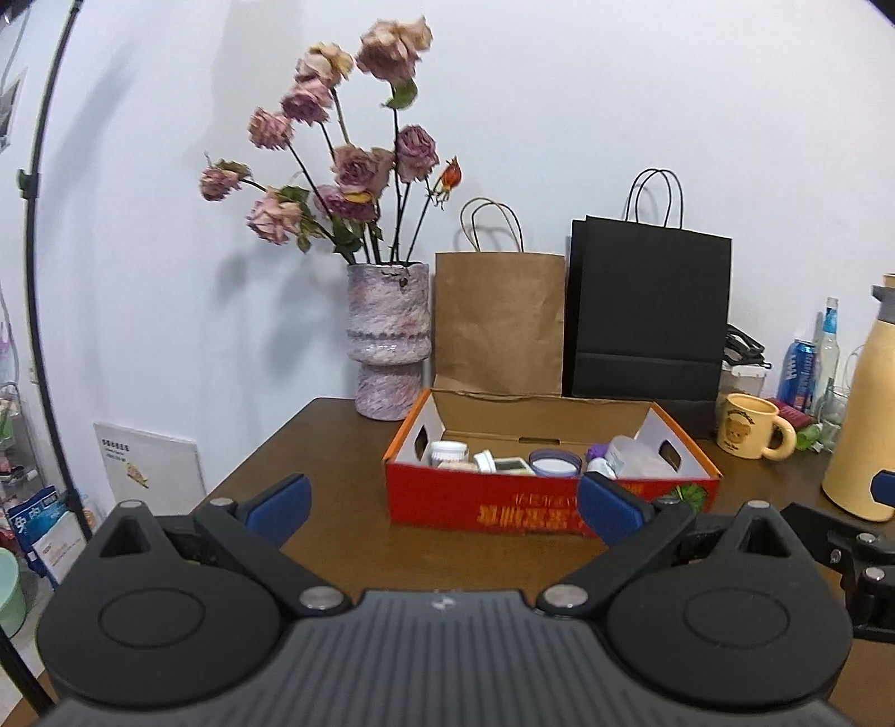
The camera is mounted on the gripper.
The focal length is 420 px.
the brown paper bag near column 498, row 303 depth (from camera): 63 centimetres
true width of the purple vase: 12 centimetres
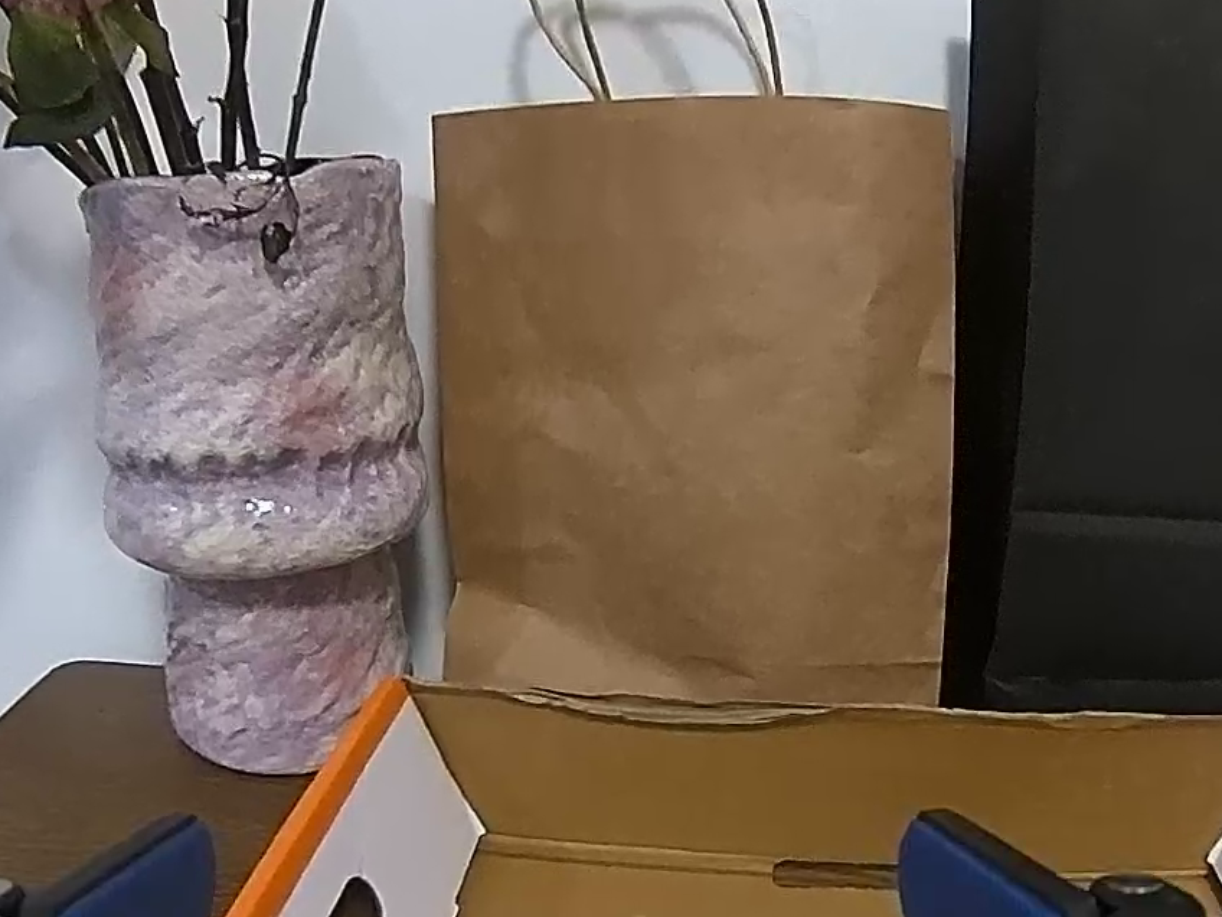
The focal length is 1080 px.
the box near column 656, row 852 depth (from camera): 37 centimetres
